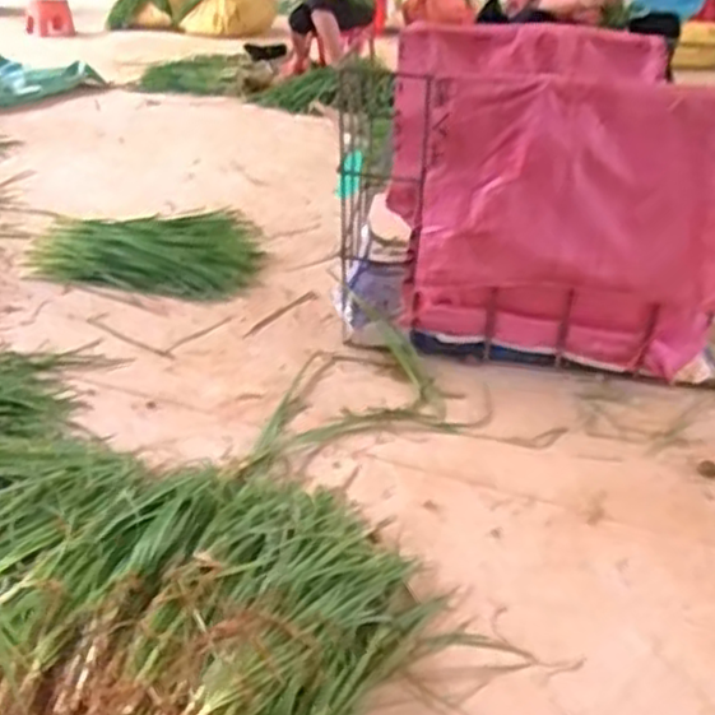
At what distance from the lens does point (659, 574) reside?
128.0 cm

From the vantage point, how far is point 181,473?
1314 mm

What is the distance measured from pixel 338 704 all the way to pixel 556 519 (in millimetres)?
520

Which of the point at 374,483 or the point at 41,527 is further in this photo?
the point at 374,483

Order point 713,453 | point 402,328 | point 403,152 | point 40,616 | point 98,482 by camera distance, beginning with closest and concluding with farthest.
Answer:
point 40,616 → point 98,482 → point 713,453 → point 402,328 → point 403,152

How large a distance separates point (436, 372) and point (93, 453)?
0.69 m

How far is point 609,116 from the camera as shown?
5.075ft

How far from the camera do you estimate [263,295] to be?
2016mm

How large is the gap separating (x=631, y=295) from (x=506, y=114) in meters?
0.42

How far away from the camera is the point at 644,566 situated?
1290 millimetres

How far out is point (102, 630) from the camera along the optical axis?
0.94 meters

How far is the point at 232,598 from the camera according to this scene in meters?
0.99

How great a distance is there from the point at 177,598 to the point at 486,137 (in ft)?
3.21

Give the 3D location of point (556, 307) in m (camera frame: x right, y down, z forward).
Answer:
(0.371, -0.095, 1.730)

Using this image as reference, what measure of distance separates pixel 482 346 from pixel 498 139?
1.369 feet

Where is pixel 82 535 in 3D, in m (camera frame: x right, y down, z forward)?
(-0.355, 0.231, 1.094)

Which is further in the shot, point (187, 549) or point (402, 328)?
point (402, 328)

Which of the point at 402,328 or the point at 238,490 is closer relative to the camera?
the point at 238,490

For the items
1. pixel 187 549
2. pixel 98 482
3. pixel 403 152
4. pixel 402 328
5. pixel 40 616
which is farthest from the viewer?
pixel 403 152

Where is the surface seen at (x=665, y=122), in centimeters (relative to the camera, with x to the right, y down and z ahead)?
(50.9, -39.3, 154.7)

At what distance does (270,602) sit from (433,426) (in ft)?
2.14

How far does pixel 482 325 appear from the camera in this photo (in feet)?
5.78

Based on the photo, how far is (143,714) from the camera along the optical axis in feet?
2.78
